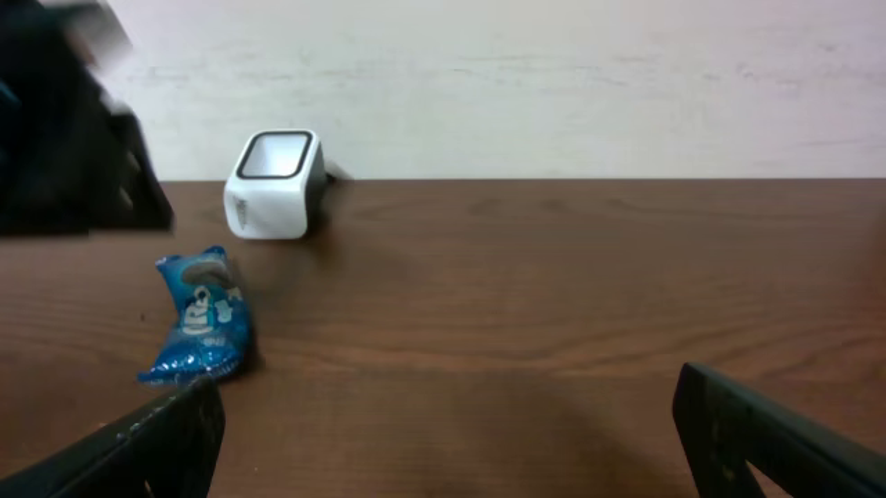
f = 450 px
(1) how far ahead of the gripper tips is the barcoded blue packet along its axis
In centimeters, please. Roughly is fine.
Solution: Around 19 centimetres to go.
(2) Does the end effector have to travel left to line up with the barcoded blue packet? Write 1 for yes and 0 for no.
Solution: 1
